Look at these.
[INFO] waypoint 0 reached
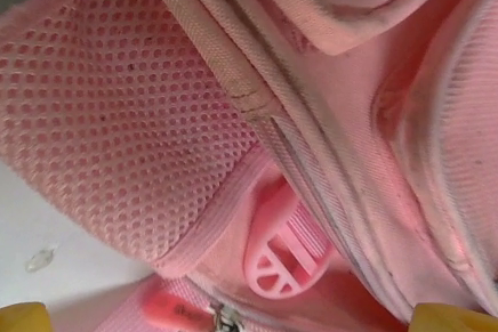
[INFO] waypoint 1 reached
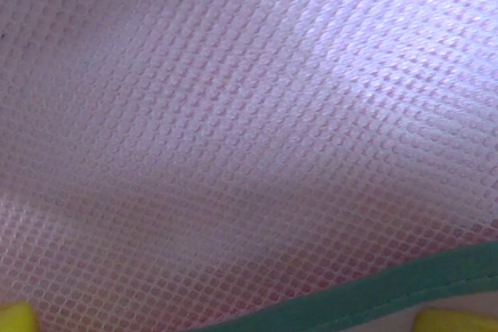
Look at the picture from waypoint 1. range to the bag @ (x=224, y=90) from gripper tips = 0.05 meters
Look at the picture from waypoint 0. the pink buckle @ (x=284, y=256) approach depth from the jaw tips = 0.05 meters
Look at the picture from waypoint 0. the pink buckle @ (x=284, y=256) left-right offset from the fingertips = right by 0.02 meters
